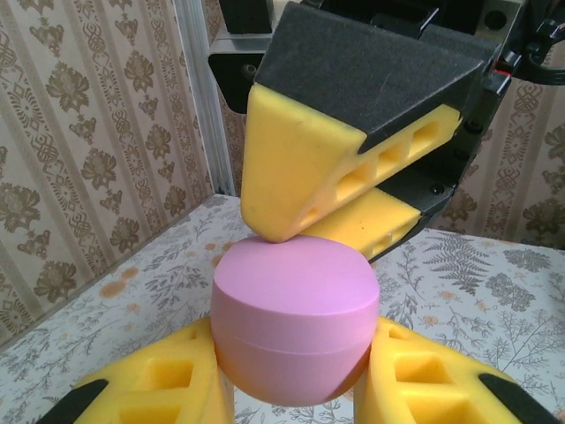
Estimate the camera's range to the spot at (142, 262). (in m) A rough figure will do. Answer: 0.61 m
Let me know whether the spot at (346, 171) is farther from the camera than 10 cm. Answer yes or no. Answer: no
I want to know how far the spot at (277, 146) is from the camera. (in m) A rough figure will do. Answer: 0.09 m
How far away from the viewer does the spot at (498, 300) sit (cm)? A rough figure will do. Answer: 46 cm
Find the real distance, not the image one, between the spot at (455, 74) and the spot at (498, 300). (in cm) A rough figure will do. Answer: 48 cm
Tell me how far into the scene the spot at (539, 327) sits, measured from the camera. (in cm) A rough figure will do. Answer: 42 cm
